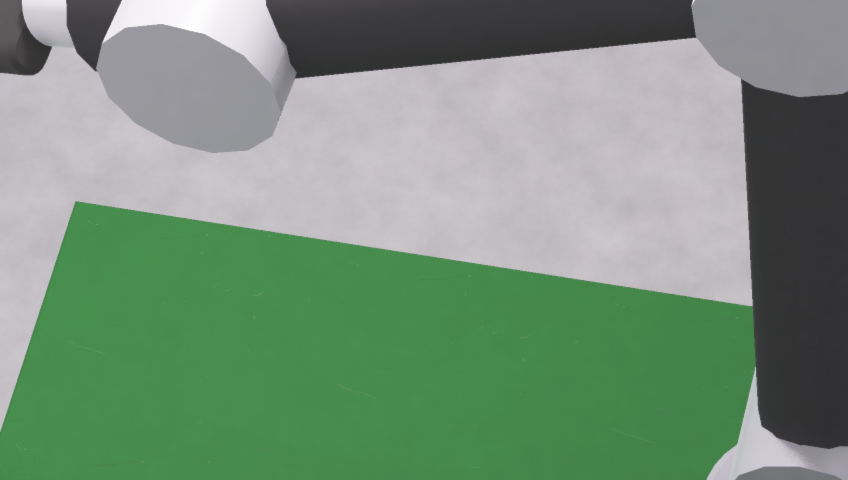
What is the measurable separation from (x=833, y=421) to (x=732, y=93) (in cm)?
128.8

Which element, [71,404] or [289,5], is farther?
[71,404]

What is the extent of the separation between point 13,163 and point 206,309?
0.974m

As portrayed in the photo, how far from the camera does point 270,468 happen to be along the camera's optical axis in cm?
152.7

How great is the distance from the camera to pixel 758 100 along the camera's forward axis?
1148 millimetres

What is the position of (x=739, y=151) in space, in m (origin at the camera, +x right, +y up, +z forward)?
(0.328, 0.092, 2.547)

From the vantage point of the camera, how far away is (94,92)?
8.455ft

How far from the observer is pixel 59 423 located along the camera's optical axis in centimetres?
154.4

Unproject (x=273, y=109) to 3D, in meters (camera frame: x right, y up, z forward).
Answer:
(-0.069, 0.060, 1.129)

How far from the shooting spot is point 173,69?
3.691ft

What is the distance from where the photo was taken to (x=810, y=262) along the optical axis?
1.224m

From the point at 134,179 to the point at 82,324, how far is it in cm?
93.4

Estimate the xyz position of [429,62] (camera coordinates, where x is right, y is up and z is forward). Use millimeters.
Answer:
(3, 82, 1132)

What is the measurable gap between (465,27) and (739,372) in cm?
53.4

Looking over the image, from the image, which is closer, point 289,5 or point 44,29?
point 289,5

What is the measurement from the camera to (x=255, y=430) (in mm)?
1543

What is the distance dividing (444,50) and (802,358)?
0.969ft

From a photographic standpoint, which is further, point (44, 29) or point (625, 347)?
point (625, 347)

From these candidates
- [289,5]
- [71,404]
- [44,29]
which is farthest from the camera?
[71,404]

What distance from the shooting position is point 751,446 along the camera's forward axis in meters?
1.378

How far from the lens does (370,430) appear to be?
1.545 meters

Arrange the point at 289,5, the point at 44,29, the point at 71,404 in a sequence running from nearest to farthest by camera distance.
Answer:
the point at 289,5 → the point at 44,29 → the point at 71,404

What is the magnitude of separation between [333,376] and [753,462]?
0.316 m
